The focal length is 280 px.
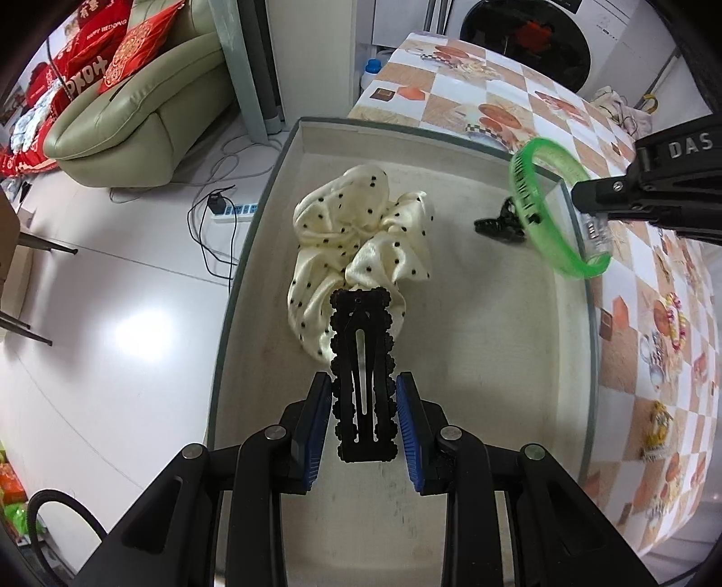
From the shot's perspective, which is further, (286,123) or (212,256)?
(286,123)

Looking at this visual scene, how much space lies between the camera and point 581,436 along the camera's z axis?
0.121 meters

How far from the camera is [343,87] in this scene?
705mm

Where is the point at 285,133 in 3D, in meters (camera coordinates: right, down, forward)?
(-0.308, -0.688, 0.911)

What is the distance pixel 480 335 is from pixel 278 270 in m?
0.128

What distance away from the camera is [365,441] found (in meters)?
0.115

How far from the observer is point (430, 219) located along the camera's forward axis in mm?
141

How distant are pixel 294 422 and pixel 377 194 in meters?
0.112

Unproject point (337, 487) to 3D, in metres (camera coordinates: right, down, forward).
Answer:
(-0.015, 0.097, 0.129)

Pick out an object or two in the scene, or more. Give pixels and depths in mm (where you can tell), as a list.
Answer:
- black scalloped snap hair clip (363, 366): 128 mm
- shallow glass-rimmed tray (478, 342)
- cream polka-dot scrunchie (361, 252): 128 mm

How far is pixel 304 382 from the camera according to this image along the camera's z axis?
145 millimetres

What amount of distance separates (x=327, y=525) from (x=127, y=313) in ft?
3.237

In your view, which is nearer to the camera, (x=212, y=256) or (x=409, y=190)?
(x=409, y=190)

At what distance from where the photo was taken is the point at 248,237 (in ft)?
0.440

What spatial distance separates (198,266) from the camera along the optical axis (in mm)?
756

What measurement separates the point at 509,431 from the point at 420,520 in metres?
0.076

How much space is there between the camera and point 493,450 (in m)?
0.072

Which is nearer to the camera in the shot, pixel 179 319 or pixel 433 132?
pixel 433 132
